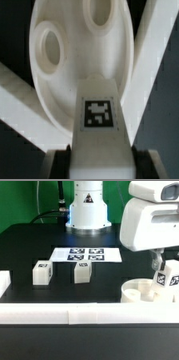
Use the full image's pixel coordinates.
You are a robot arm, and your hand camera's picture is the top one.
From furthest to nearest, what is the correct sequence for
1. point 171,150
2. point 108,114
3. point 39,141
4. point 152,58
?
point 171,150
point 39,141
point 152,58
point 108,114

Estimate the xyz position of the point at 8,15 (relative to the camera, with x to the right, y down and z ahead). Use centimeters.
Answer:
(-9.5, -4.9, 15.7)

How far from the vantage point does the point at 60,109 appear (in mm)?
157

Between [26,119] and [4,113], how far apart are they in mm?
23

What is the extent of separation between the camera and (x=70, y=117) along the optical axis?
157 millimetres

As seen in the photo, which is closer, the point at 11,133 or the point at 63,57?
the point at 63,57

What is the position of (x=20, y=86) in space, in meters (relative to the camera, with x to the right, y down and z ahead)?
(-0.081, -0.002, 0.157)

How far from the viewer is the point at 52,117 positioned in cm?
14.2

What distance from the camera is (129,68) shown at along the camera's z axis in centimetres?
12.8

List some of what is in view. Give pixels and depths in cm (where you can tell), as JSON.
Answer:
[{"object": "held leg", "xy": [102, 122], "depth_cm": 8.1}, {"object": "seat", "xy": [76, 76]}]

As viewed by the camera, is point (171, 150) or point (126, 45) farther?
point (171, 150)

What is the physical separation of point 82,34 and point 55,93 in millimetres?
51

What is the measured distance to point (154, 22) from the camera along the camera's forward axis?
0.395 ft

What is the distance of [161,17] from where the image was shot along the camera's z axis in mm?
119

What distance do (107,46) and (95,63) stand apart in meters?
0.02

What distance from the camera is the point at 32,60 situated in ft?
0.44

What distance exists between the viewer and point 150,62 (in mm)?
126

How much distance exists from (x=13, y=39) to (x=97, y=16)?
103 millimetres
